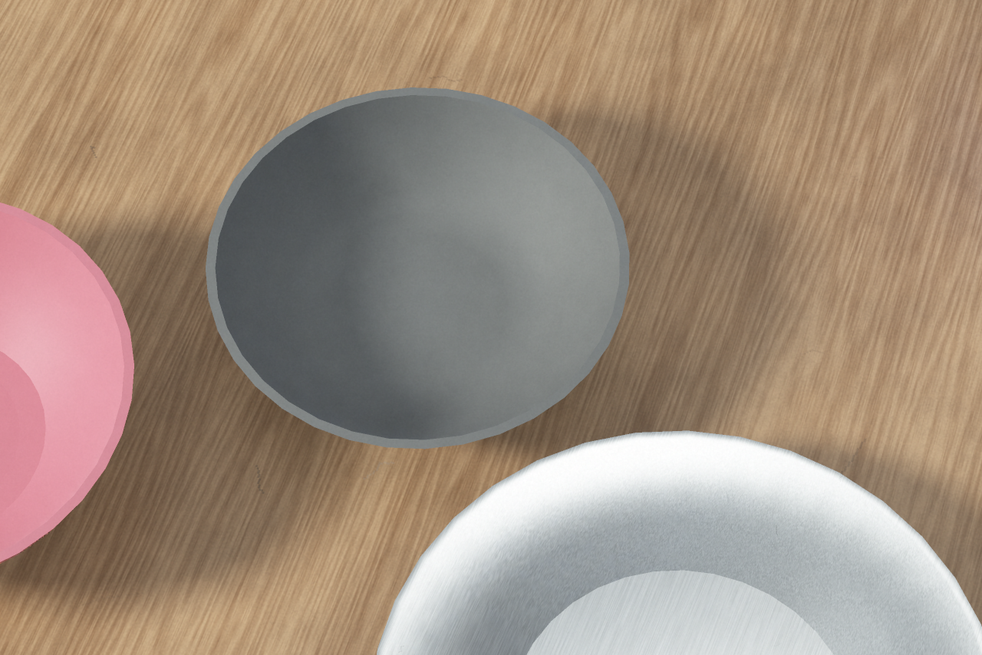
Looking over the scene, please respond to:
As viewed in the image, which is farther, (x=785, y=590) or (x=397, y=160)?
(x=397, y=160)

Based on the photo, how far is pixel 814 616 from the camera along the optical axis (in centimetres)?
75.1

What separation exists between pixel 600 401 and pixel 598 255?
0.149ft

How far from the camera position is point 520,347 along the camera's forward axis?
0.798 metres

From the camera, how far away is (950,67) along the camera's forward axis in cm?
85.8

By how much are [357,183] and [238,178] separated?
0.043 meters

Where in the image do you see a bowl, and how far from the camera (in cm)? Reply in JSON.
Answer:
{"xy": [417, 268], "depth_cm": 81.2}

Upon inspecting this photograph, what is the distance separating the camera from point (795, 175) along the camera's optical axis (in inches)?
32.91

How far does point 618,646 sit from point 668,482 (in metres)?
0.052

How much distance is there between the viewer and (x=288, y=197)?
809 mm

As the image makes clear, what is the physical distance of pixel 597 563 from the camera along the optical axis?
0.758 metres

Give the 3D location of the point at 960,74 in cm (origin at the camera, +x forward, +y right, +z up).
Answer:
(85.7, 15.9, 8.5)

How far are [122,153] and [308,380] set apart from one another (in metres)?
0.113

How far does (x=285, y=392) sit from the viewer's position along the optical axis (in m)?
0.766

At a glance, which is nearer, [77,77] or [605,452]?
[605,452]

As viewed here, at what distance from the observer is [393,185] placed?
822 millimetres

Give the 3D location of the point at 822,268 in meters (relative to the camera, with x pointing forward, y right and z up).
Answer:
(0.818, 0.107, 0.019)
